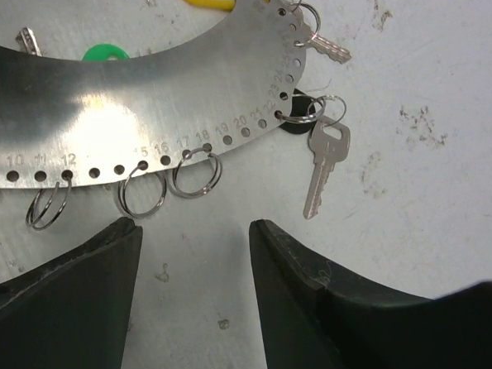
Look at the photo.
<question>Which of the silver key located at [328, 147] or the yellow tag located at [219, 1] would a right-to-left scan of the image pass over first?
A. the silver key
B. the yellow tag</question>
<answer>A</answer>
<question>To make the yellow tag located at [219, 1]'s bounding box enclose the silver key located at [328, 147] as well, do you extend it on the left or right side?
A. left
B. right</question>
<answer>B</answer>
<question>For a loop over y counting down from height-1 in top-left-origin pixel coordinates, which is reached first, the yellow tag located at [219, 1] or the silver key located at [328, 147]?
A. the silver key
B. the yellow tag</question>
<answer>A</answer>
